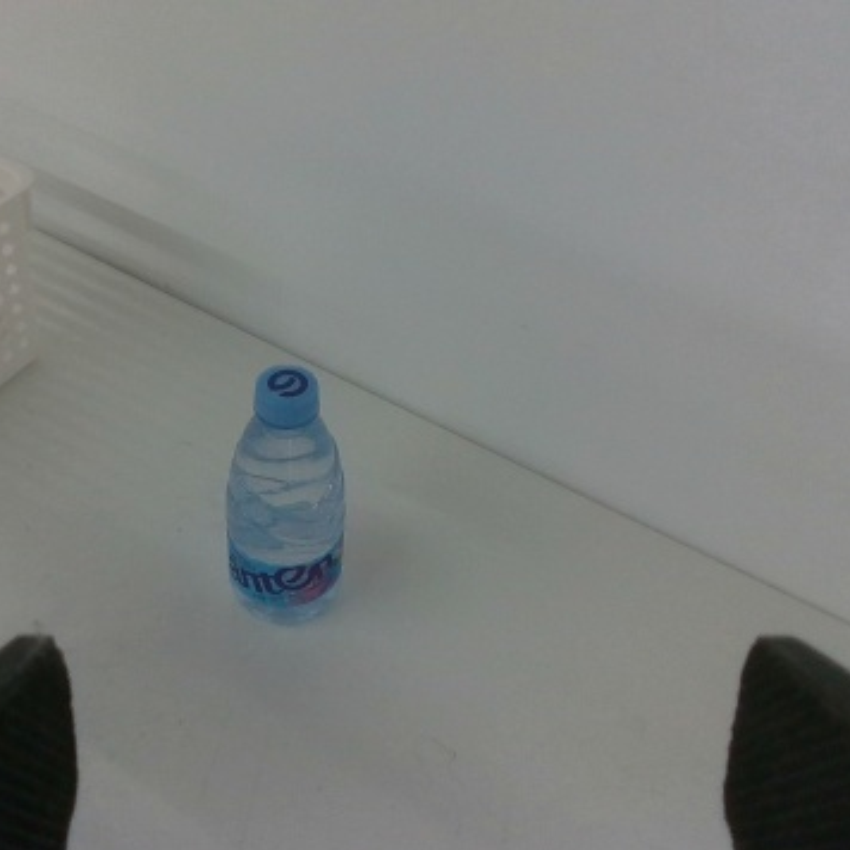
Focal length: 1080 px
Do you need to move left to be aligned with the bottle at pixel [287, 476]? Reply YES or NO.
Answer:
YES.
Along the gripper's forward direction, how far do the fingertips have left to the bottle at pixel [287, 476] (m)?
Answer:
0.398 metres in the pointing direction.
